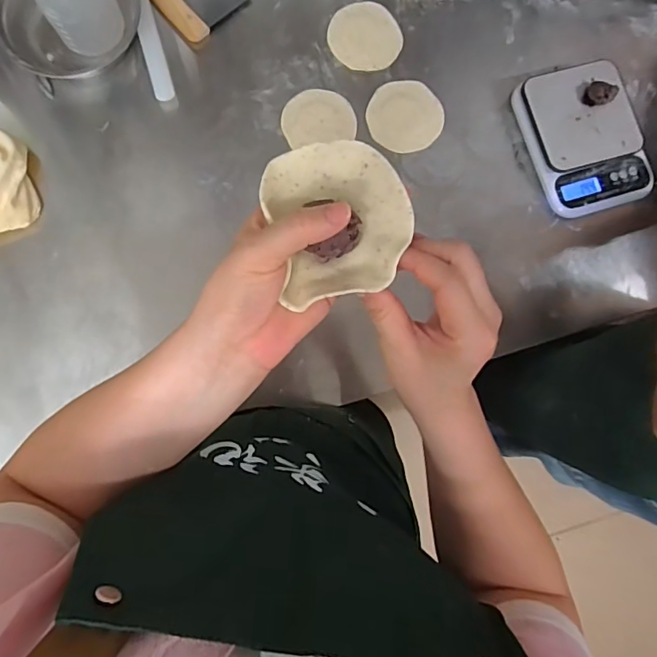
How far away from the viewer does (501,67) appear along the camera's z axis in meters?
0.68

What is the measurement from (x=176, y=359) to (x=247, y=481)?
0.10m

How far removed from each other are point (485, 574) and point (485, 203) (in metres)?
0.47

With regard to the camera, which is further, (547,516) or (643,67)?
(547,516)

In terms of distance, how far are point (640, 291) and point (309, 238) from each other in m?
0.62

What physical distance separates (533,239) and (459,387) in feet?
1.52

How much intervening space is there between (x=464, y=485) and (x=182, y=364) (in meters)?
0.21

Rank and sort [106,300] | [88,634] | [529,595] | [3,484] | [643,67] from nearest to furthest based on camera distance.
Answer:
[88,634]
[3,484]
[529,595]
[106,300]
[643,67]

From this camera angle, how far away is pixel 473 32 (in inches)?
26.43

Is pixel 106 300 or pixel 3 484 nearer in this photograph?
pixel 3 484

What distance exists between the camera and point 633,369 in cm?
57.6

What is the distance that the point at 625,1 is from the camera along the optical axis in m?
0.70

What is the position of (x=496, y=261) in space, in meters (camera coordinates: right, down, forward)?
(0.231, -0.096, 0.687)

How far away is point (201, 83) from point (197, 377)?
1.741ft

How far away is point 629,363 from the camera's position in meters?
0.58

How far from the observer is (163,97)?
0.63 metres

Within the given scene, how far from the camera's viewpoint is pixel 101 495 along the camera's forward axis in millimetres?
318

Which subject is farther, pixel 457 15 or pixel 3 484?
pixel 457 15

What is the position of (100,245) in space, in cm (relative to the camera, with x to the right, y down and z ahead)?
(-31.2, -11.4, 63.8)

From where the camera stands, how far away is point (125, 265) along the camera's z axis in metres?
0.64

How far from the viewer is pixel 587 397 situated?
0.63m

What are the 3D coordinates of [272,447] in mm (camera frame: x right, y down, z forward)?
(-45, 92, 392)

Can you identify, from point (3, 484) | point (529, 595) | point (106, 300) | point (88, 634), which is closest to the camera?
point (88, 634)
